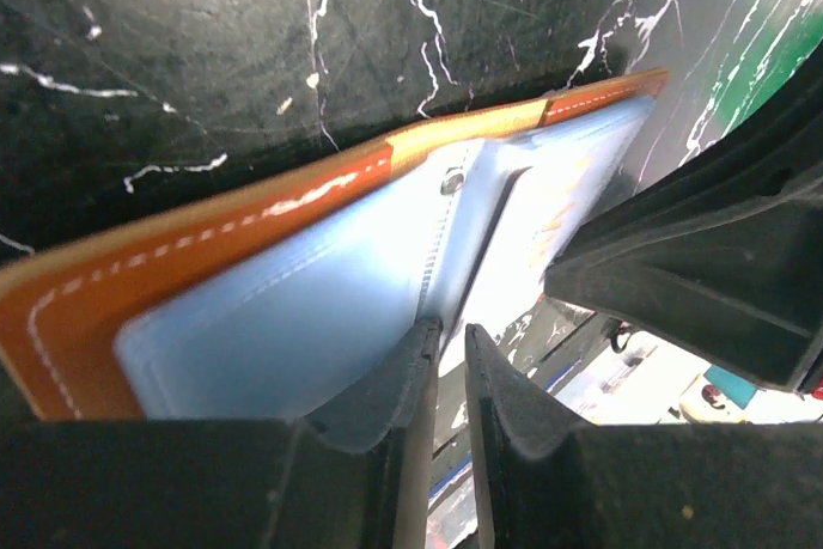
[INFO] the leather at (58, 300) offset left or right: 0.043 m left
